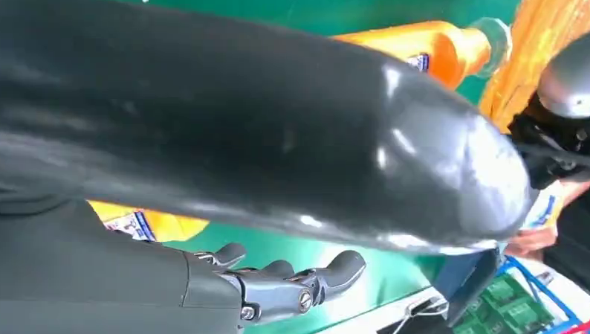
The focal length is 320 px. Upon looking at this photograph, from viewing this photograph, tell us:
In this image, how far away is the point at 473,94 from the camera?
456 millimetres

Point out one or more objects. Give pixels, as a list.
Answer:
- orange bottle [423,47]

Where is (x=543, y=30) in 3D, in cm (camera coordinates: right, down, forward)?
(30.9, -16.9, 40.2)

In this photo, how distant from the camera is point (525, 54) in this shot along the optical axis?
422 millimetres

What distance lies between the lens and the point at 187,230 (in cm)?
31.3

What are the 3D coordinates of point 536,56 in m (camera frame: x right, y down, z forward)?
(0.321, -0.147, 0.428)

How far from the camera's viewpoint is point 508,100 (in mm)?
473

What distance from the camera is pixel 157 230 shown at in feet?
0.990

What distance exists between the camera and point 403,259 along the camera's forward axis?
2.342 ft

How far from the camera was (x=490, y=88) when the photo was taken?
1.497ft

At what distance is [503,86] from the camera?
457mm
